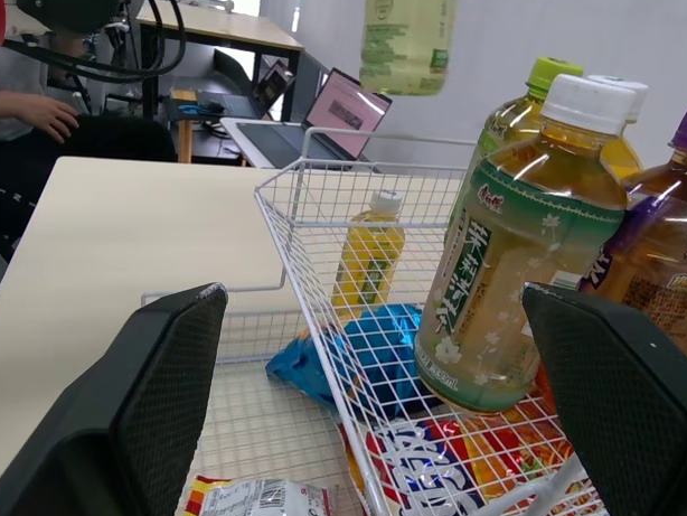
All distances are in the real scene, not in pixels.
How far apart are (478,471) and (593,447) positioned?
19.7 centimetres

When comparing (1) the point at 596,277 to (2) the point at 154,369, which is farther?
(1) the point at 596,277

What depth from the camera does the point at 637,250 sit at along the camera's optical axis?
0.18 meters

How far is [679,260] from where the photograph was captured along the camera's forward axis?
0.17 metres

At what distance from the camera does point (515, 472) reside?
24.7 cm

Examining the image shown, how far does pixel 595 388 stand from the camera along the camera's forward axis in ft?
0.25

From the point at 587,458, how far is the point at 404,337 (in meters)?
0.24

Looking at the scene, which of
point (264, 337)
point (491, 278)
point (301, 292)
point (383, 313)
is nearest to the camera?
point (491, 278)

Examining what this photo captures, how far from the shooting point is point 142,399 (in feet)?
0.20

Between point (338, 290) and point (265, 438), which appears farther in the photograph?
point (338, 290)

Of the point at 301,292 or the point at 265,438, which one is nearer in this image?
the point at 301,292

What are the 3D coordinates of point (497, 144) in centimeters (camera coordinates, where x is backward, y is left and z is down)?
(-29.0, -10.3, -7.5)

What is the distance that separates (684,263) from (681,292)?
0.047 feet

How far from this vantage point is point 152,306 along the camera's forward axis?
78mm

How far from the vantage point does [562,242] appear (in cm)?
16.9

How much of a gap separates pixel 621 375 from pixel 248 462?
0.30 m

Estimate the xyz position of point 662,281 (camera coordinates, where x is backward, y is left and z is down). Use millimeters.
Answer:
(-179, -132, 10)

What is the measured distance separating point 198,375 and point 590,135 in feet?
0.54

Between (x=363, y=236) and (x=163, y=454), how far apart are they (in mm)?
349

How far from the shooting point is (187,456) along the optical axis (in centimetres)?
7.8

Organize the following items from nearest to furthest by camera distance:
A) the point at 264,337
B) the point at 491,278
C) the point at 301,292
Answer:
the point at 491,278
the point at 301,292
the point at 264,337

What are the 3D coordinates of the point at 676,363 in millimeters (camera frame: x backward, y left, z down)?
(-65, -50, 16)

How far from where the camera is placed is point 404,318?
1.061ft
